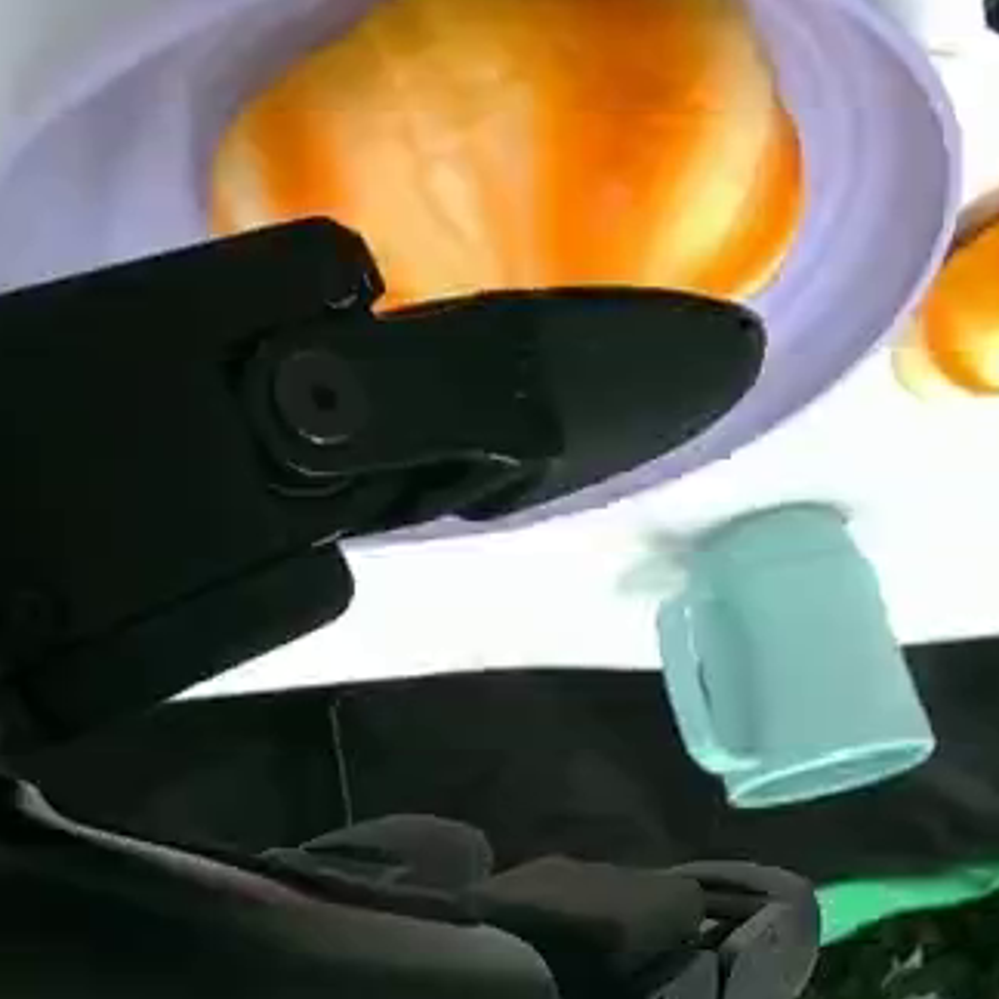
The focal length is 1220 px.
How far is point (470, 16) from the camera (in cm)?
17.2
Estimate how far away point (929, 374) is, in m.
0.321
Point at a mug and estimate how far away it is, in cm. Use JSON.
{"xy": [790, 695], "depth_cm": 42.3}
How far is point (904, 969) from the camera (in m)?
4.291
